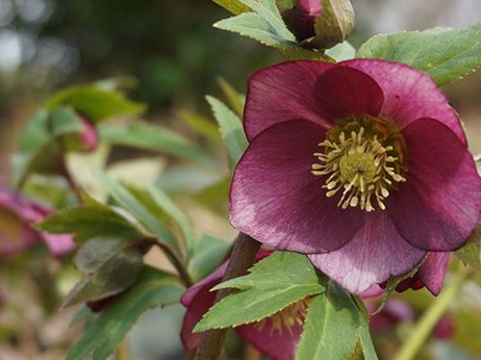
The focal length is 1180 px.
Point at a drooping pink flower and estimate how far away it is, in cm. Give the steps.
Location: (355, 168)
Edge pixels: (245, 126), (478, 217)
Apparent span = sqrt((478 - 245)^2 + (217 - 126)^2) = 250 px
Physical span ≈ 6.6 cm
Distance from the camera = focal length * physical span / apparent span = 1180 * 6.6 / 250 = 31.2 cm
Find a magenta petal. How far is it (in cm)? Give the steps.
Location: (288, 194)
Edge pixels: (256, 136), (321, 252)
Apparent span = sqrt((321 - 256)^2 + (252 - 136)^2) = 133 px
Physical span ≈ 3.5 cm
Distance from the camera = focal length * physical span / apparent span = 1180 * 3.5 / 133 = 31.1 cm
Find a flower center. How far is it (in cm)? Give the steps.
Location: (361, 161)
Edge pixels: (347, 207), (375, 118)
Apparent span = sqrt((375 - 347)^2 + (207 - 118)^2) = 93 px
Physical span ≈ 2.5 cm
Distance from the camera = focal length * physical span / apparent span = 1180 * 2.5 / 93 = 31.7 cm
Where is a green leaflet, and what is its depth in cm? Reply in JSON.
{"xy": [445, 48], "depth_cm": 30.4}
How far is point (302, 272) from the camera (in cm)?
30.5
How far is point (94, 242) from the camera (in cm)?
35.9
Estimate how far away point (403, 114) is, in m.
0.30
